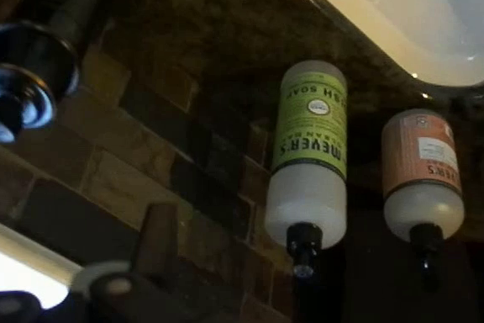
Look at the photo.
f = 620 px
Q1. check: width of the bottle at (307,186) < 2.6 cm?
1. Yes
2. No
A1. 2

